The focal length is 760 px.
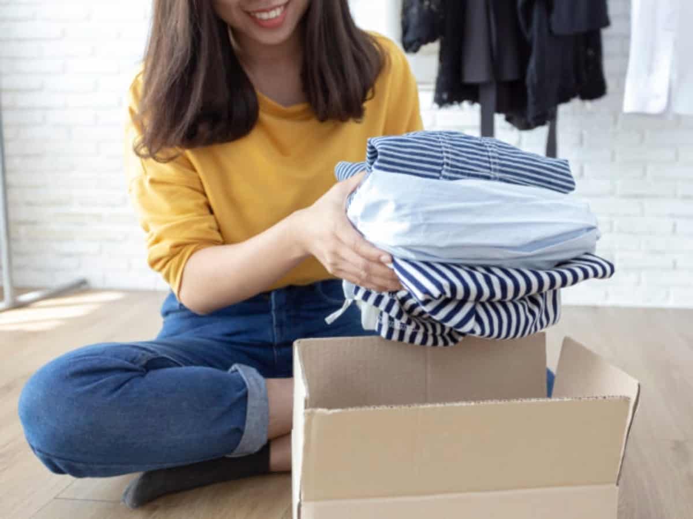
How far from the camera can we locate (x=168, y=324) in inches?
45.5

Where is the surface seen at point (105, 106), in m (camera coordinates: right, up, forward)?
(-0.75, 0.47, 2.36)

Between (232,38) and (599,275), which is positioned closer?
(599,275)

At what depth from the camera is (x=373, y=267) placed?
721 millimetres

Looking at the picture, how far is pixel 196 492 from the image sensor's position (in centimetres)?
100

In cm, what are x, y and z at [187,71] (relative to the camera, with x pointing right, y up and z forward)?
(-22, 25, 103)

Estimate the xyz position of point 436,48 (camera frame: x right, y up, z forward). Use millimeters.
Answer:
(232, 540, 1951)

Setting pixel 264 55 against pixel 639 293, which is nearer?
pixel 264 55

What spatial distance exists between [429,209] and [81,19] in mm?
2008

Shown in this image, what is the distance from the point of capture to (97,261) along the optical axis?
7.98 feet

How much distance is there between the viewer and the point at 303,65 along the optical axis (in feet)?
3.67

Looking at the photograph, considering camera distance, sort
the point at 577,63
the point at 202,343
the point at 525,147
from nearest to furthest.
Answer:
the point at 202,343, the point at 577,63, the point at 525,147

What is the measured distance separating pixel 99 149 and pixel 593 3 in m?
1.51

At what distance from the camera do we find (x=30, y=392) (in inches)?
36.8

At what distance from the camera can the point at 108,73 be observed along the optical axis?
7.70 ft

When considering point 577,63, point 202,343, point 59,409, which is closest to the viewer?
point 59,409

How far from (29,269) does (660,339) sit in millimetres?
1897

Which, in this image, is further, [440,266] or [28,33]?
[28,33]

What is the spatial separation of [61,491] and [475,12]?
132cm

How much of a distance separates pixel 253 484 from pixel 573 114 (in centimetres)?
157

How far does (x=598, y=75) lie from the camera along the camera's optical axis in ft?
5.92

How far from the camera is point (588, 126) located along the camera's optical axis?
2186 millimetres

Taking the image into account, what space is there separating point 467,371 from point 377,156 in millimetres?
255
